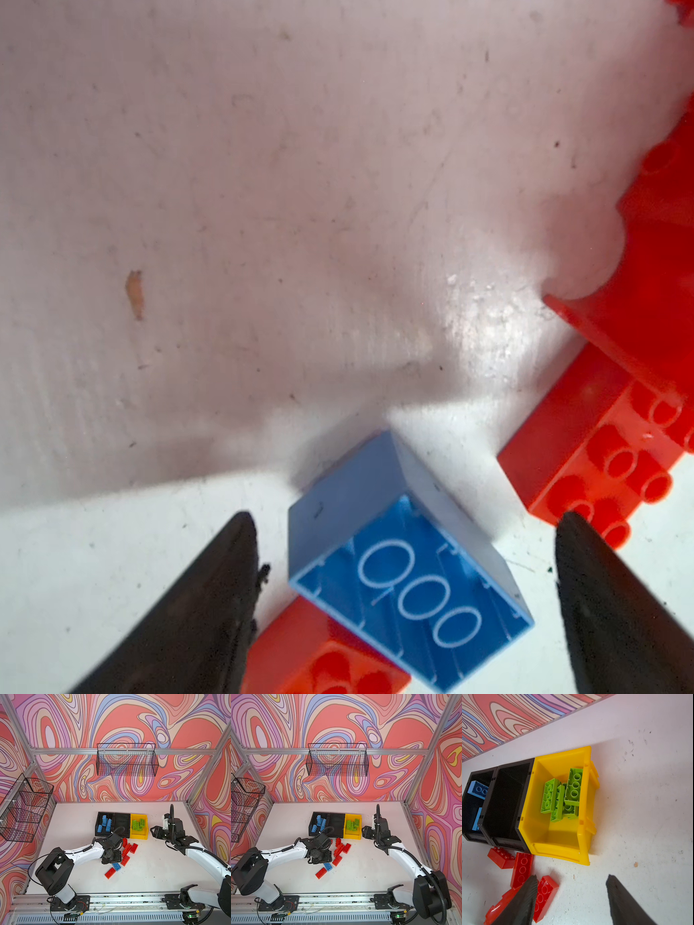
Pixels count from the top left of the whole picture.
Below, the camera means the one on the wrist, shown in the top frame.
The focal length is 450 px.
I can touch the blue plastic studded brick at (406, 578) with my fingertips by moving 0 cm right, 1 cm down and 0 cm back.
